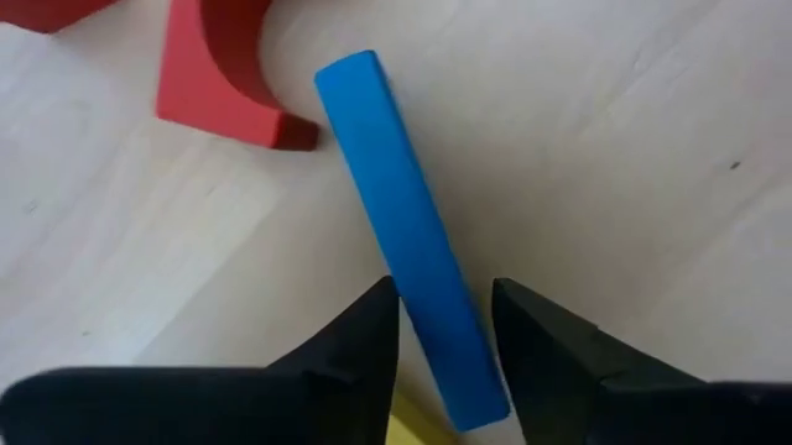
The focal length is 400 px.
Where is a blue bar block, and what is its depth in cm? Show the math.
Pixel: (402, 211)
Endpoints: (382, 254), (445, 230)
Size in the image = sqrt((445 - 382)^2 + (254 - 230)^2) = 67 px
Physical size: about 1.5 cm
Depth = focal length * physical size / size in the image = 400 * 1.5 / 67 = 9.0 cm
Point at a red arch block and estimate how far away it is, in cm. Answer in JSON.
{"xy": [218, 74], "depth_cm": 8.8}
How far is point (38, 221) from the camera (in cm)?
12.8
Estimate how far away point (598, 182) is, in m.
0.115
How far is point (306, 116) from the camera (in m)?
0.118
